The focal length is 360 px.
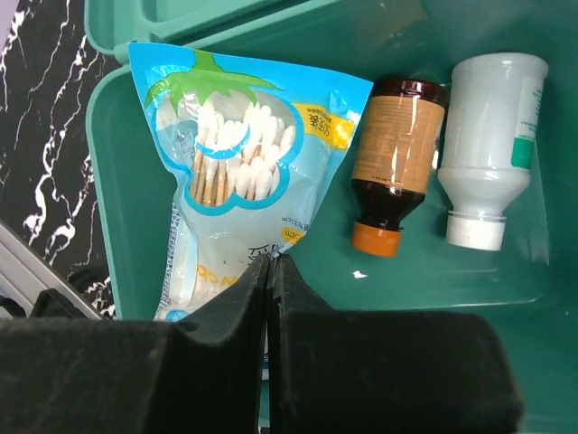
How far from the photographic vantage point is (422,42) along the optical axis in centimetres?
16.2

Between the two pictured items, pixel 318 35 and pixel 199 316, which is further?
pixel 318 35

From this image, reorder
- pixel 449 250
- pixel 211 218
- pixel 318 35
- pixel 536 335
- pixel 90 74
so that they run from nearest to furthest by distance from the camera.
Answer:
pixel 211 218, pixel 318 35, pixel 536 335, pixel 449 250, pixel 90 74

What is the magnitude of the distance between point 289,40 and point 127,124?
8.9 centimetres

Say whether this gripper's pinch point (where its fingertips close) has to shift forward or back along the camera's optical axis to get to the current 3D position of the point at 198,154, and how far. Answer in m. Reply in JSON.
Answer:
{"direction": "back", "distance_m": 0.022}

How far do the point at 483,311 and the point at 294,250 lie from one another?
0.421ft

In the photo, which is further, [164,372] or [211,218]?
[211,218]

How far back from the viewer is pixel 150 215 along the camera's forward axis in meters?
0.193

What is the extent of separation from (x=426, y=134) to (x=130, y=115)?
6.10 inches

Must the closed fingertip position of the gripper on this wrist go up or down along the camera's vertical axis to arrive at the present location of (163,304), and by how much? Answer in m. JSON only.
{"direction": "down", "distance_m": 0.020}

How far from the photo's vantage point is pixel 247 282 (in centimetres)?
10.5

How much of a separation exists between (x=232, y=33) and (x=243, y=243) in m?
0.086

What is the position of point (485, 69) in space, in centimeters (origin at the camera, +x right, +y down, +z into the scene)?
(9.8, -7.6, 17.6)

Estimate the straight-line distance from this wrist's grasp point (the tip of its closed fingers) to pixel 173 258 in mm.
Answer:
42

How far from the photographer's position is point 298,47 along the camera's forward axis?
0.164 m

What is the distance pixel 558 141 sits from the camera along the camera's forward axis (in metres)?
0.178

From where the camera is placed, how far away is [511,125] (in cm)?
17.4

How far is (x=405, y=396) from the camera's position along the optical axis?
0.029 m

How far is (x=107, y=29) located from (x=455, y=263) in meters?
0.230

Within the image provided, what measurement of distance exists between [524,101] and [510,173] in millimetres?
35

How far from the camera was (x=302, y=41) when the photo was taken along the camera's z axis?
0.519 feet

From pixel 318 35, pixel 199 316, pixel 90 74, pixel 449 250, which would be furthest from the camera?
pixel 90 74

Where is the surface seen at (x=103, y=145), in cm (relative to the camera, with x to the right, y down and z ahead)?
(-8.7, -3.5, 16.4)

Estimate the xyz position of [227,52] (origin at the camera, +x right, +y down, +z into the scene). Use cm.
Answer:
(-2.8, -7.4, 15.7)

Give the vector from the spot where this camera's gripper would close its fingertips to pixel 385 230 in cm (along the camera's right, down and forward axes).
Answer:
(6.4, -1.1, 5.7)

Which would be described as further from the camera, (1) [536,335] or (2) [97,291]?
(2) [97,291]

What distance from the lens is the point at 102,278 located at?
1.075 feet
